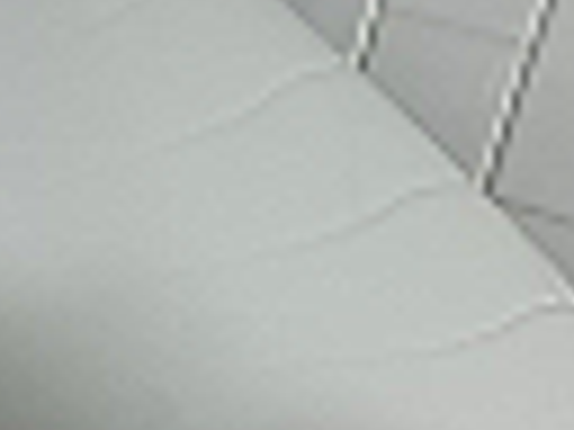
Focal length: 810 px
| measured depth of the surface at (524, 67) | 34.3 cm |
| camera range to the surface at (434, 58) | 34.1 cm |
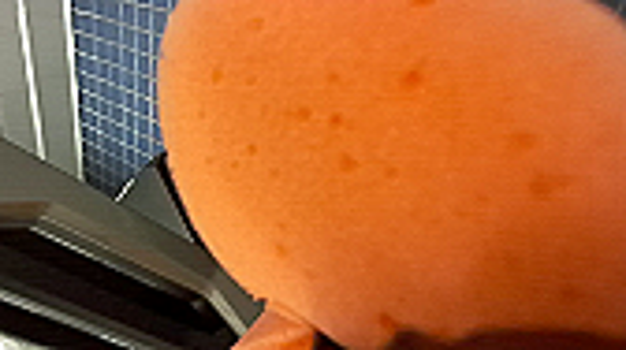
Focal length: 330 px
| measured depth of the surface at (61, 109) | 91.2 cm |
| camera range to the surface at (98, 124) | 90.9 cm |
